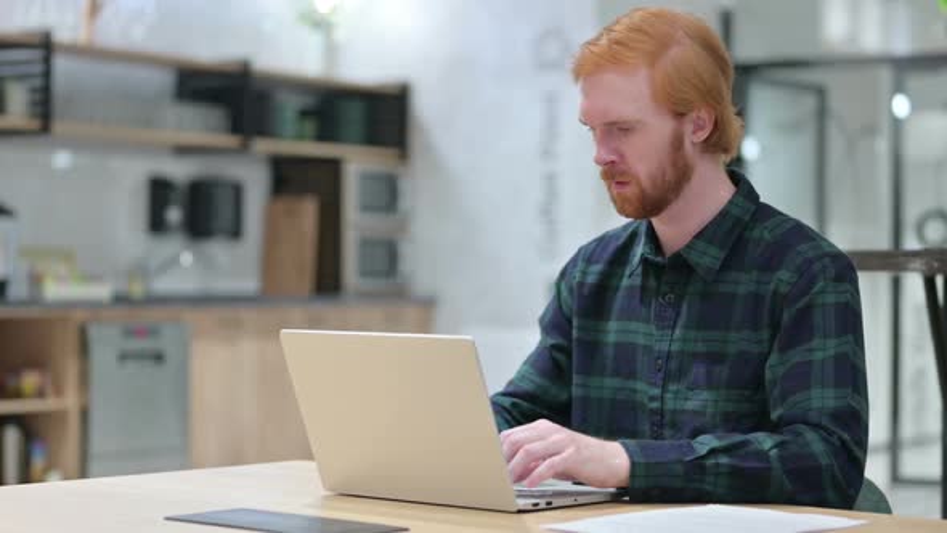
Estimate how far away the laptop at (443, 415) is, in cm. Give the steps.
Endpoints: (315, 464), (618, 493)
Real size ≈ 34.7 cm
Size in the image = √((618 - 315)² + (493 - 464)²) = 304 px
Focal length ≈ 2470 px
Distance from the camera = focal length × real size / size in the image = 2470 × 34.7 / 304 = 281.9 cm
